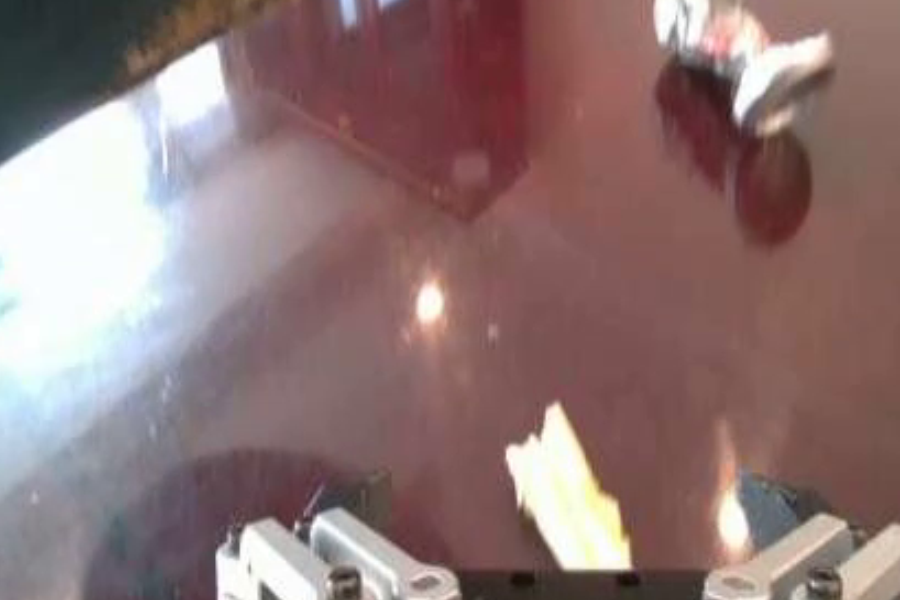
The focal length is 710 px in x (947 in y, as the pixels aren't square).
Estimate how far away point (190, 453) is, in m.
0.288
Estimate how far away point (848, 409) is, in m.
0.290
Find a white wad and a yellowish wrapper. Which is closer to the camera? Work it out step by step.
White wad: pixel (736, 36), depth ≈ 41.9 cm
Yellowish wrapper: pixel (573, 500), depth ≈ 25.6 cm
Depths: 25.6 < 41.9
Closer: yellowish wrapper
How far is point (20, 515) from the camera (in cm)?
27.3
